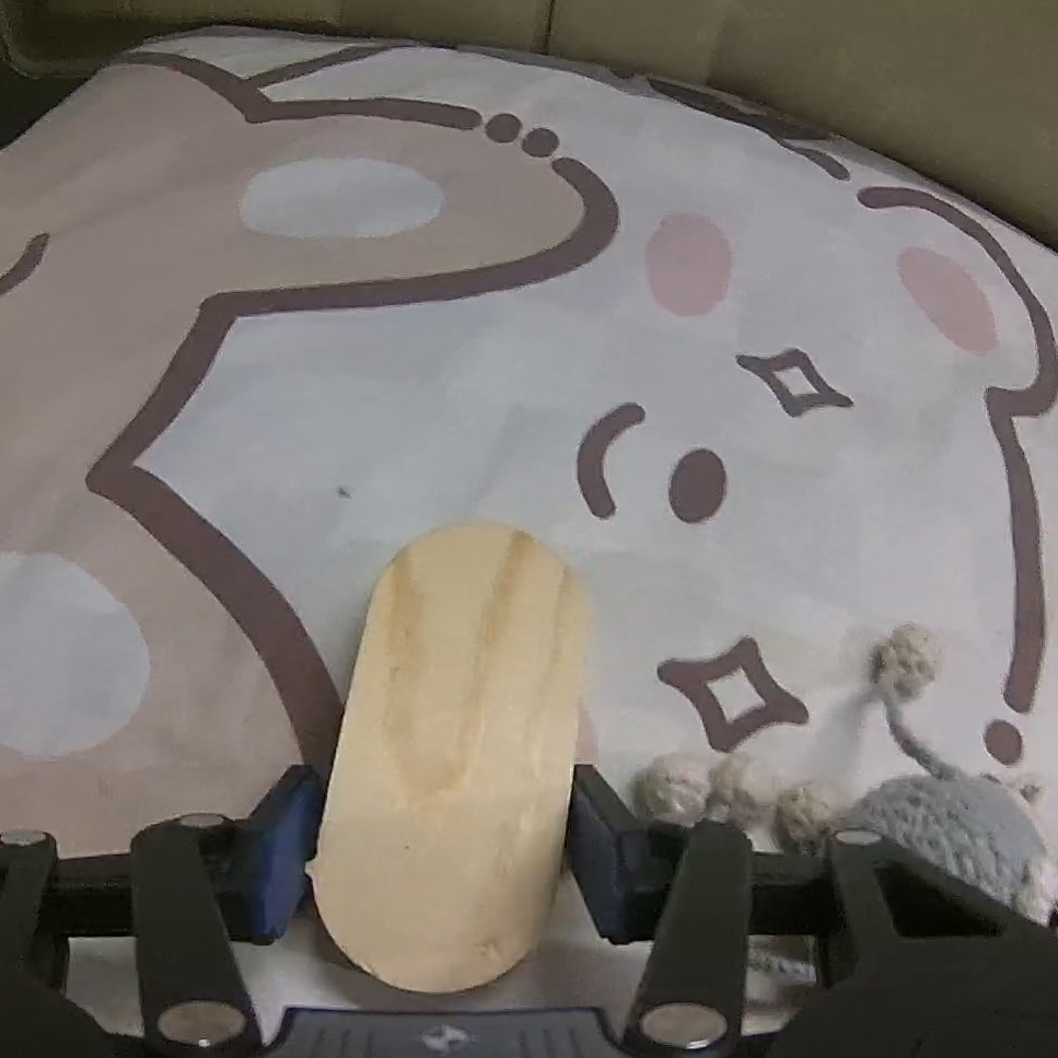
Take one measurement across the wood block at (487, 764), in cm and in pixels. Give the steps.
Physical size ≈ 3.8 cm
Edge pixels: (341, 732), (570, 783)
Size in the image = √((570 - 341)² + (783 - 732)²) = 235 px
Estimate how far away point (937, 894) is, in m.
0.075
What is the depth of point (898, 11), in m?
0.217
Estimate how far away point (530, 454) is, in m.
0.204
